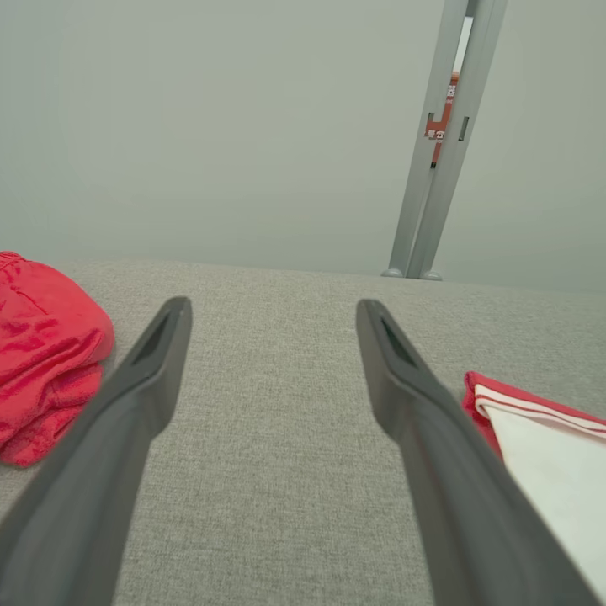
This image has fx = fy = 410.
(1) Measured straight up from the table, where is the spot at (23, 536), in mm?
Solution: Its height is 138 millimetres.
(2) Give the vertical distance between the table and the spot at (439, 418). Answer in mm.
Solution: It's 140 millimetres up.
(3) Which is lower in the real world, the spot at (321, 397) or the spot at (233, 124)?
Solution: It's the spot at (321, 397).
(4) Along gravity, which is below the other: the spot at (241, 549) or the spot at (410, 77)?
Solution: It's the spot at (241, 549).
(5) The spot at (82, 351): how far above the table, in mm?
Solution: It's 32 millimetres up.
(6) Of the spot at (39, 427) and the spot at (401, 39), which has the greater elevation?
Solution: The spot at (401, 39) is higher.
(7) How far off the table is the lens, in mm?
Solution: It's 195 millimetres up.
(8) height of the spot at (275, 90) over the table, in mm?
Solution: Its height is 136 millimetres.
